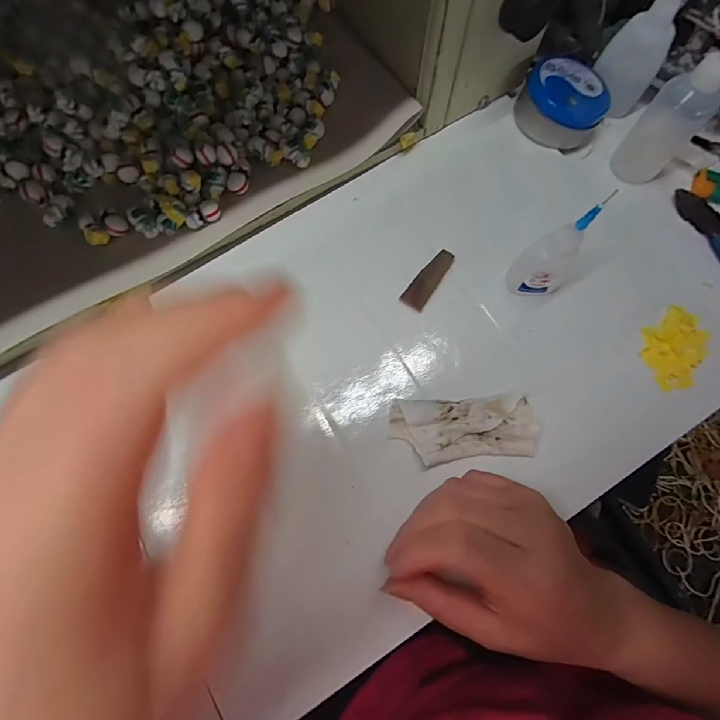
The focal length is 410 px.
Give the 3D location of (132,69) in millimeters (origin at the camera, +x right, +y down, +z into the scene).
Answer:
(-155, -198, 280)

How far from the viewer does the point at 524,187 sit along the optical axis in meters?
0.32

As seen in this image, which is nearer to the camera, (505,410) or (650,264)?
(505,410)

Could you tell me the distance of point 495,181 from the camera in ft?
1.06

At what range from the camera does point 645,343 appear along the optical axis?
0.28 m

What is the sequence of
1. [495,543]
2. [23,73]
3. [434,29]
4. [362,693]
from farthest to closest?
[362,693] > [23,73] > [434,29] > [495,543]

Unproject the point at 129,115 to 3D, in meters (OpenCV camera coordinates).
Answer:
(-0.160, -0.170, 0.286)

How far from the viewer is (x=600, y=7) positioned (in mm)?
320

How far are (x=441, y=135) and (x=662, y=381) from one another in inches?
9.59

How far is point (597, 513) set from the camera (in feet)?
1.50

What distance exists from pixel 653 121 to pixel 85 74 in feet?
1.30

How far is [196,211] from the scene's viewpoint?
28.1 centimetres

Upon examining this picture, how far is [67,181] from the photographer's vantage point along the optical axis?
29.2 centimetres

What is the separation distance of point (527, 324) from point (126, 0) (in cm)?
36.5

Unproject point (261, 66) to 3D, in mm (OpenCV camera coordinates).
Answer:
(-75, -222, 312)

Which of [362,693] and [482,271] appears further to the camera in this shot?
[362,693]

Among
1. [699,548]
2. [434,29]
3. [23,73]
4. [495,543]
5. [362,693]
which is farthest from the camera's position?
[699,548]

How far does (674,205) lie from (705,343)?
0.12 meters

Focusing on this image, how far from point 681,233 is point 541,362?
0.16 meters

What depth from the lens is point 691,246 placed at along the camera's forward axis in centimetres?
30.8

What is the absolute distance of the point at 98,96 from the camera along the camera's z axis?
289 millimetres

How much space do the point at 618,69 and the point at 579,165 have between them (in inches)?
2.83

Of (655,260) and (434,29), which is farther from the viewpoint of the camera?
(655,260)
